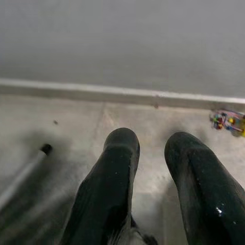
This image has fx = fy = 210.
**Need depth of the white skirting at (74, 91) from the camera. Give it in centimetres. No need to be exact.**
66 cm

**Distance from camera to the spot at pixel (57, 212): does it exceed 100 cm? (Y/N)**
N

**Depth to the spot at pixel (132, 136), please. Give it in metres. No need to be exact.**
0.10 m

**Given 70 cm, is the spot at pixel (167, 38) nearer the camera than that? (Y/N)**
Y

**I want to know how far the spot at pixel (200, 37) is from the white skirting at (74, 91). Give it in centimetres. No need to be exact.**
42 cm

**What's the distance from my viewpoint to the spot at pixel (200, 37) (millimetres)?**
371 mm

